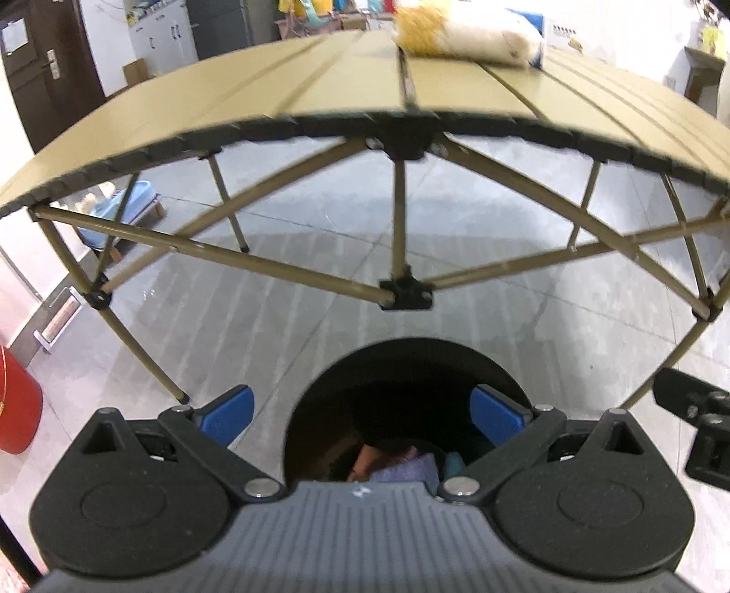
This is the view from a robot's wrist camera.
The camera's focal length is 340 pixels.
What is the depth value of the grey tiled floor at (273, 320)? -> 70.3 centimetres
Am I right that the folding table at (319, 90) is closer to the camera than the brown scrap at (365, 460), or not? -> Yep
Find the distance between the black trash bin at (410, 361) and the camera. -> 34.1 centimetres
Is the separation between the purple cloth at (406, 473) and the camera under 81 centimetres? -> Yep
Distance from camera: which is greater, the surface at (370, 63) or the surface at (359, 333)? -> The surface at (359, 333)
I need to know: is the surface at (70, 312) nearer the camera than the surface at (434, 374) is? -> Nope
In this picture, how far from the camera is the surface at (444, 561)? -> 4.0 centimetres
Straight-line distance, the grey tiled floor at (273, 320) to the surface at (359, 333)? -> 18.7 centimetres
